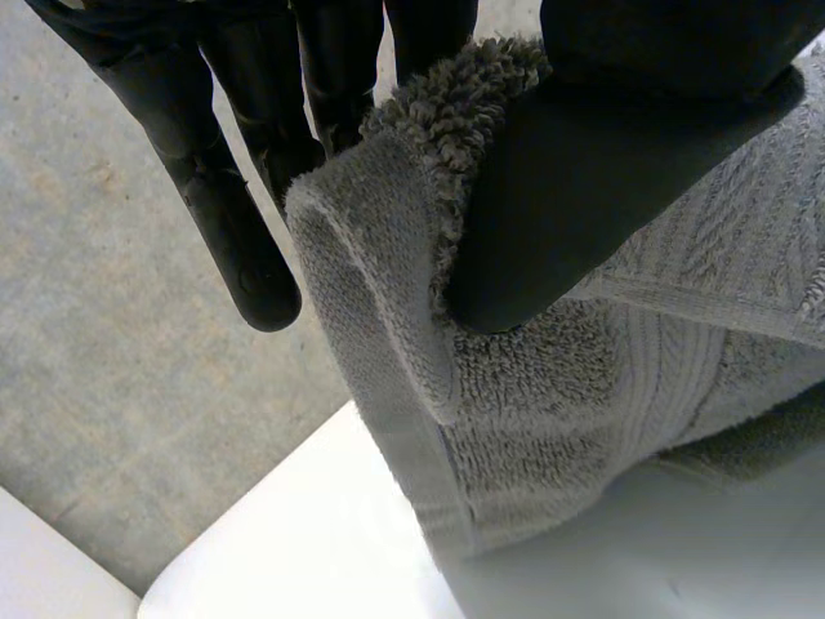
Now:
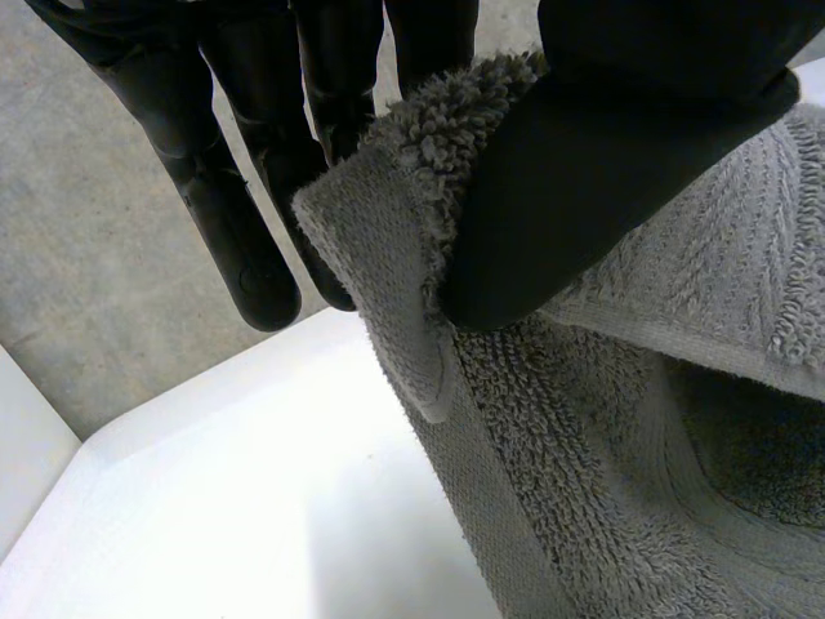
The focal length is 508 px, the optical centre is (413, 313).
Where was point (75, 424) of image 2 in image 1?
[130, 581]
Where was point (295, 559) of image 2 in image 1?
out of view
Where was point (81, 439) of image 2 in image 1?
[140, 594]
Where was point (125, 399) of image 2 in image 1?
[173, 542]
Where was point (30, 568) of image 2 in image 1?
out of view
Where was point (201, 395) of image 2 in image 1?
[246, 523]
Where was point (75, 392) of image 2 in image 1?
[124, 549]
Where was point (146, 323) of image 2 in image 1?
[178, 463]
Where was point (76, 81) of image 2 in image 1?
[70, 260]
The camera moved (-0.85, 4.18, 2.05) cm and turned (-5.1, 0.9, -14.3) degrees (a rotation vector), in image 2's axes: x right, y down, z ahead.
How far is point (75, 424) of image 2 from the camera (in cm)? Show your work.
Same point in image 1: (130, 581)
Lens distortion: small
Corrected for the turn = (130, 581) rotated by (5.1, -0.9, 14.3) degrees = (79, 453)
Shift in y = 453 - 424 = 29 px
Pixels from centre = 453 - 313 = 140 px
Depth = (focal length * move down - pixels from centre * move ahead) / shift = (508 * 4.18 - 140 * 2.05) / 29 = (2123.44 - 287) / 29 = 1836.44 / 29 = 63.3 cm
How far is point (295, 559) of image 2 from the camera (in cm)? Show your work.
Same point in image 1: out of view, so can't triangulate
Depth: about 26.7 cm
